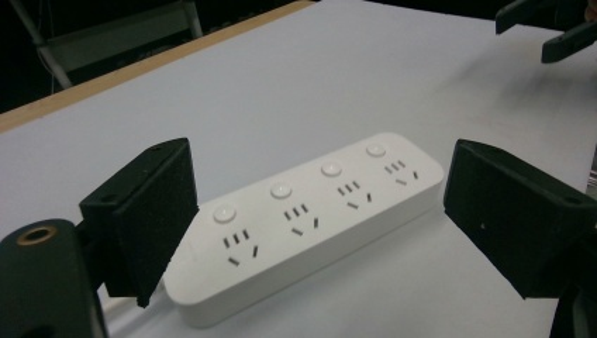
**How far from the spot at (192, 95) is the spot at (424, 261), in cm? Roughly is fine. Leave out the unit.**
33

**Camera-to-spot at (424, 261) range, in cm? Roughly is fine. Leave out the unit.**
20

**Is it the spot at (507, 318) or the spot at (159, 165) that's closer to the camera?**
spot at (159, 165)

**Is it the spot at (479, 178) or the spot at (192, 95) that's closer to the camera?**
spot at (479, 178)

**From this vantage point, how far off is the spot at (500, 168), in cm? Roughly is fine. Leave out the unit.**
8

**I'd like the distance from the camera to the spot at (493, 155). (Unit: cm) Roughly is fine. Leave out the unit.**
8

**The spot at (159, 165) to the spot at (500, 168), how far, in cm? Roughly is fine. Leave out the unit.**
9

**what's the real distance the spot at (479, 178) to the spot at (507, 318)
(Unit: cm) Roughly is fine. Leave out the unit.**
14

